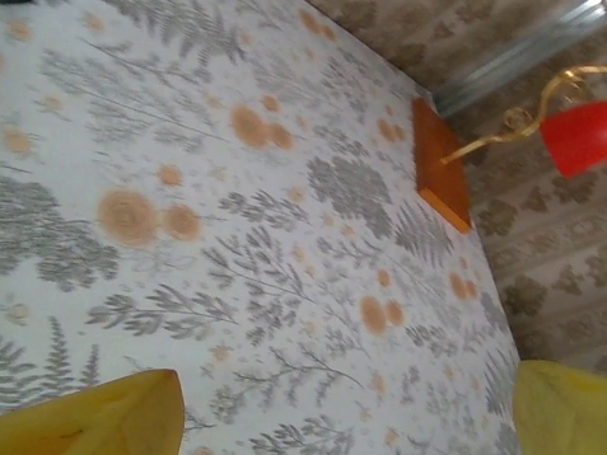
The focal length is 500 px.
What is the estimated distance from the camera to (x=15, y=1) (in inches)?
13.12

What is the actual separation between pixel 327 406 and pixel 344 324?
8.0cm

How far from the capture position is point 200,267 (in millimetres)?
367

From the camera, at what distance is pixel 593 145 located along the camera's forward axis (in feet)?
1.859

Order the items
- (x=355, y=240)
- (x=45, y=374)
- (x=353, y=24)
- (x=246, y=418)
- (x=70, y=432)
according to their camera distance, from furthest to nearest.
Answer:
(x=353, y=24), (x=355, y=240), (x=246, y=418), (x=45, y=374), (x=70, y=432)

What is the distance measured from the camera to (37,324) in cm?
27.4

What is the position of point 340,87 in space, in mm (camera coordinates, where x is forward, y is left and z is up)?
(648, -49, 186)

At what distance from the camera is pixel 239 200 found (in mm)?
425

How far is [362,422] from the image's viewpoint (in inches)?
16.64

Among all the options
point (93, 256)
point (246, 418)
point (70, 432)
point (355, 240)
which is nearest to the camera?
point (70, 432)

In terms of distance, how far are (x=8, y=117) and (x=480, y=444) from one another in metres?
0.538

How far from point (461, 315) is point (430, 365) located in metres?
0.127

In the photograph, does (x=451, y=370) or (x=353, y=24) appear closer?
(x=451, y=370)

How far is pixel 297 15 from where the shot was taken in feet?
2.101

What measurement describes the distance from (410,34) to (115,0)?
1.696ft

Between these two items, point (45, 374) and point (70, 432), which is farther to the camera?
point (45, 374)

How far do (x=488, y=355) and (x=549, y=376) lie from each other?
2.027ft

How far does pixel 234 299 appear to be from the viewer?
37.8 centimetres

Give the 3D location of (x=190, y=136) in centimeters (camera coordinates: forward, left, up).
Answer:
(41.3, 9.3, 7.5)

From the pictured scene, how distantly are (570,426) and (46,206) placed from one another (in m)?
0.304

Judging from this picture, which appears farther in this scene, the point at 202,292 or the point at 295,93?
the point at 295,93

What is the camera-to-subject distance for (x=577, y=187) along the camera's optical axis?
751 mm

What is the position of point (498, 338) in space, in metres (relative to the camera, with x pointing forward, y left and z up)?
(0.689, -0.276, -0.158)
